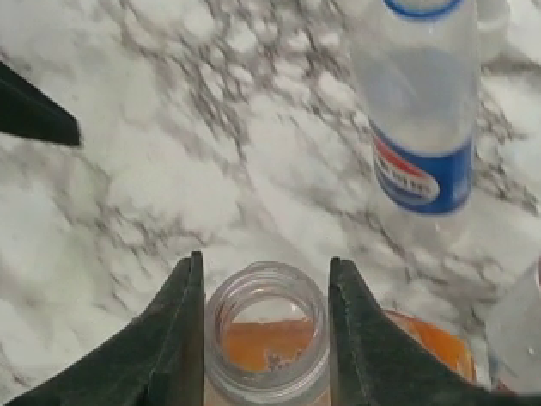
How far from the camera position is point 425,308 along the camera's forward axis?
0.414m

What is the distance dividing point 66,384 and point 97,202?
0.423 metres

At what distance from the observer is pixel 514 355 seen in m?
0.293

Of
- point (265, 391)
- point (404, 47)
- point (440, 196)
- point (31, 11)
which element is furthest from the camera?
point (31, 11)

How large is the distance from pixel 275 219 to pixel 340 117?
0.089 meters

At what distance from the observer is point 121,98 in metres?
0.530

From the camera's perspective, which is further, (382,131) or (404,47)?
(382,131)

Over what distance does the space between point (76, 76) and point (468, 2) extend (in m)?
0.384

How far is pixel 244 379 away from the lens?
13.2cm

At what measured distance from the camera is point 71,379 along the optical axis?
8.7cm

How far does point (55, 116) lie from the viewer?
212 millimetres

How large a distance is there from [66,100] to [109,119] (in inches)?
1.77

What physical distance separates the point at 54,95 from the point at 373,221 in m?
0.279

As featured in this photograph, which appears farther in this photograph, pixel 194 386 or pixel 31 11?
pixel 31 11

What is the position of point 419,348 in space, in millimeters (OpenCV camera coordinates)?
(21, 20, 93)

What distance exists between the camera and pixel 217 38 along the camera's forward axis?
535 millimetres

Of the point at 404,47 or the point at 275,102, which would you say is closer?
the point at 404,47

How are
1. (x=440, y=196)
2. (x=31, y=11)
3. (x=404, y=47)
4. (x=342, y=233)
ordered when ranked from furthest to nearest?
(x=31, y=11) > (x=342, y=233) > (x=440, y=196) > (x=404, y=47)

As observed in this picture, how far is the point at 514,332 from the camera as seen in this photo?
28.6cm

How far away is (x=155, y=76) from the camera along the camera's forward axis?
0.532 metres

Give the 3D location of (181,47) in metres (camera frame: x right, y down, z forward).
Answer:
(-0.071, -0.124, 0.539)

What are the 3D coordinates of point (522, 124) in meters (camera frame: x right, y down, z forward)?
(0.172, -0.053, 0.450)

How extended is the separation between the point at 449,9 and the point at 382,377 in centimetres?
18.6
